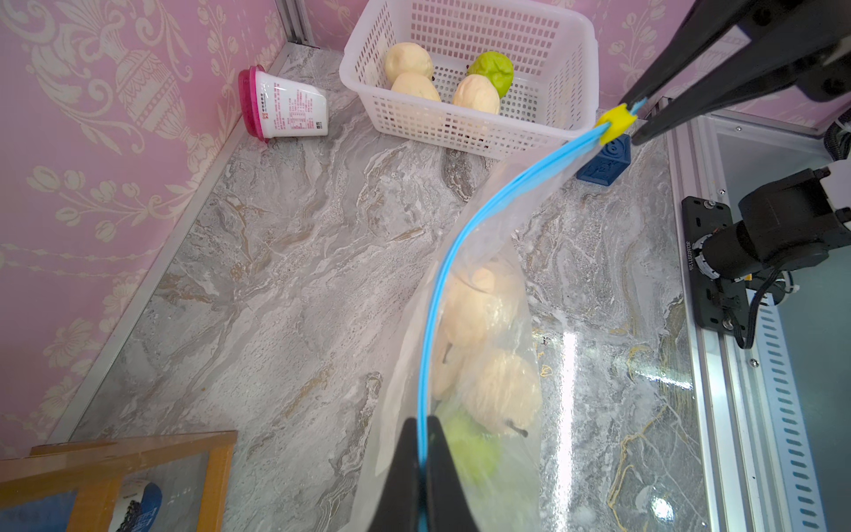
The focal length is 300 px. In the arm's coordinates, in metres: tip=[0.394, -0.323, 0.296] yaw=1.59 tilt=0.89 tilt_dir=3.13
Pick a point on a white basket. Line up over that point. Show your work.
White basket: pixel (460, 129)
Going straight down, the gripper lands at: (414, 409)
Error right in the picture ≈ 0.065 m
Error up in the picture ≈ 0.346 m
Picture right, in the arm's axes = (cos(yaw), sin(yaw)) = (cos(1.59), sin(1.59)) = (-0.019, 1.000)
Picture up, in the arm's axes = (-sin(yaw), cos(yaw)) = (-1.000, -0.019)
Move = error right * picture right + error up * picture up = 0.065 * (-0.019, 1.000) + 0.346 * (-1.000, -0.019) = (-0.347, 0.058) m
Target = tip + move = (0.394, -0.323) + (-0.347, 0.058) = (0.047, -0.265) m
Length of the move = sqrt((-0.347)^2 + 0.058^2) = 0.352 m
Already lined up (within 0.02 m)? 0.352 >= 0.02, so no
